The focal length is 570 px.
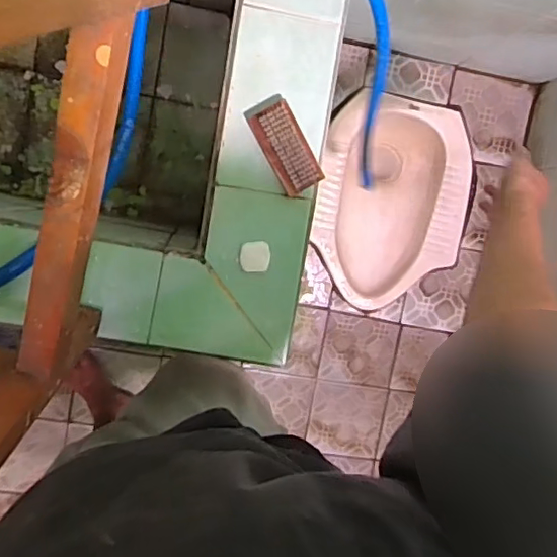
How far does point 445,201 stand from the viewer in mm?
1316

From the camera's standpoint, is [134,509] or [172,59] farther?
[172,59]

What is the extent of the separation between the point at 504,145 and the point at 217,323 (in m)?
0.953

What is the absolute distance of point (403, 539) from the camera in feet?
0.987

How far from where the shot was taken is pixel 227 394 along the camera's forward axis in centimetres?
71.2

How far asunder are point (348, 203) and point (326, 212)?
0.517 feet

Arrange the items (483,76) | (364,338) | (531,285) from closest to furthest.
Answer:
(531,285) < (483,76) < (364,338)

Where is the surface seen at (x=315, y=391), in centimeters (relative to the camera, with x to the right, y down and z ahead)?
(9.9, 30.2, 153.5)

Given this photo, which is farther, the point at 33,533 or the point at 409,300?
the point at 409,300

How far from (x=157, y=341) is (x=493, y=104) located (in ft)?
3.364

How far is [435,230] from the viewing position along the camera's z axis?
4.367 ft

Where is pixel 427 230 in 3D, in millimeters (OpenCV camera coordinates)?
(349, -113, 1332)

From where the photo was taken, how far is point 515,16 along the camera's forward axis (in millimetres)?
989

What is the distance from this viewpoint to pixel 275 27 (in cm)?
63.4

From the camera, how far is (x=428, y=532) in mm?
308

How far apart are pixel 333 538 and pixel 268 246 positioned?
0.395 m

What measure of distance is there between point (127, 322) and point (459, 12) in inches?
31.85

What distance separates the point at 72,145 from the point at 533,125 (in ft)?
3.903

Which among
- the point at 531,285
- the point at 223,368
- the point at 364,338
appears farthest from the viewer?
the point at 364,338

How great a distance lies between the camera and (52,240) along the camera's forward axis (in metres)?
0.432

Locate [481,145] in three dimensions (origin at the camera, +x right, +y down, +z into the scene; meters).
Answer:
(0.470, -0.309, 1.314)

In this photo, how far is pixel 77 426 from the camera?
1.444 meters

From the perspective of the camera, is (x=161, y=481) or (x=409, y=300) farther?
(x=409, y=300)
